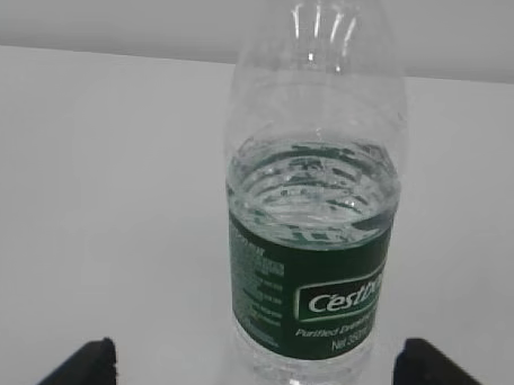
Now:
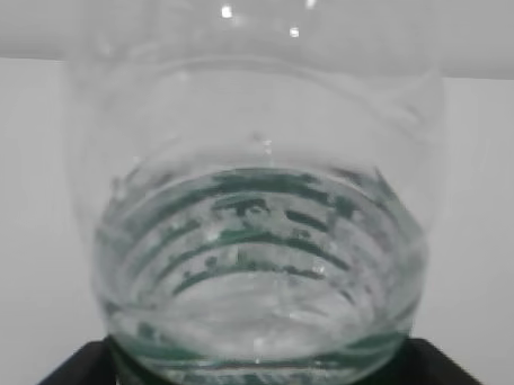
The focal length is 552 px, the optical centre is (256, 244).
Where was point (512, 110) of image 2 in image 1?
[509, 110]
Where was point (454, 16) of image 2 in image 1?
[469, 30]
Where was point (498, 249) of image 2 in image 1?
[480, 212]
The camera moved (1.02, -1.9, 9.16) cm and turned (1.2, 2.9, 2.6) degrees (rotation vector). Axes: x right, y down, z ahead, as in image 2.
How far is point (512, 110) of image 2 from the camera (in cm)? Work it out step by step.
Match in image 1: (509, 110)
Lens distortion: small
With the camera's turn undone = (509, 110) rotated by (-1.2, -2.9, -2.6) degrees = (469, 114)
Shift in x = 469 - 512 = -43 px
Pixels from centre = 469 - 256 = 213 px
Depth = (focal length · move right - pixels from centre · move ahead) / shift = (552 · 1.02 - 213 · 9.16) / (-43) = (563.04 - 1951.08) / (-43) = -1388.04 / (-43) = 32.3 cm
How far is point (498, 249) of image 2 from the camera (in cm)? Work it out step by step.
Match in image 1: (480, 212)
Lens distortion: small
With the camera's turn undone = (480, 212) rotated by (-1.2, -2.9, -2.6) degrees = (446, 215)
Shift in x = 446 - 498 = -52 px
Pixels from centre = 446 - 256 = 190 px
Depth = (focal length · move right - pixels from centre · move ahead) / shift = (552 · 1.02 - 190 · 9.16) / (-52) = (563.04 - 1740.4) / (-52) = -1177.36 / (-52) = 22.6 cm
